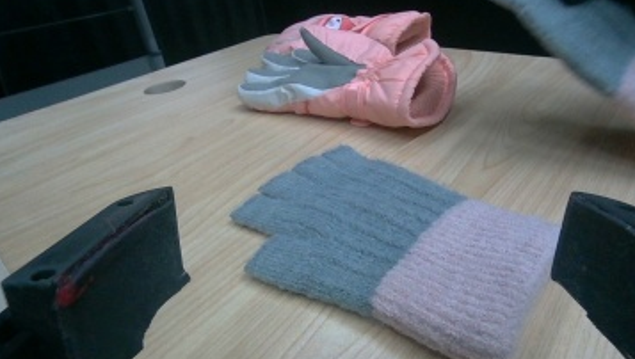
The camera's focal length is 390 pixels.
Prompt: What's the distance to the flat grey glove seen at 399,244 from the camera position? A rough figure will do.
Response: Approx. 17 cm.

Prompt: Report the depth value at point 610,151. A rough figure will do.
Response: Approx. 24 cm.

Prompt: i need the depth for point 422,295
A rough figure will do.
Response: Approx. 15 cm.

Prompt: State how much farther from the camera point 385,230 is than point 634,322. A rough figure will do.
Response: Approx. 12 cm.

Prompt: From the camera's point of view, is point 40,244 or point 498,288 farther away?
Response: Point 40,244.

